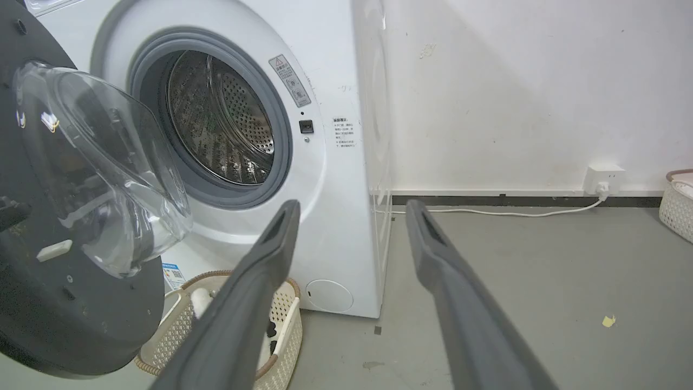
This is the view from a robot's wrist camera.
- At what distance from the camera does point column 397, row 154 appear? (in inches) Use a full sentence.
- In this image, the depth of point column 397, row 154 is roughly 37.2 inches.
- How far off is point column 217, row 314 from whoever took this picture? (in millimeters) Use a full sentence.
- From the viewpoint of this photo, point column 217, row 314 is 63 millimeters away.
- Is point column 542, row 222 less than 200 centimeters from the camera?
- Yes
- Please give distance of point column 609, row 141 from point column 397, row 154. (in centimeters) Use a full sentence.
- As the crow flies, point column 609, row 141 to point column 397, row 154 is 64.8 centimeters.
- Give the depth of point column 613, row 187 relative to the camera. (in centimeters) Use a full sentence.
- In this image, the depth of point column 613, row 187 is roughly 80.5 centimeters.
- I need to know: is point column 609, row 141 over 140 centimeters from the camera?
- No
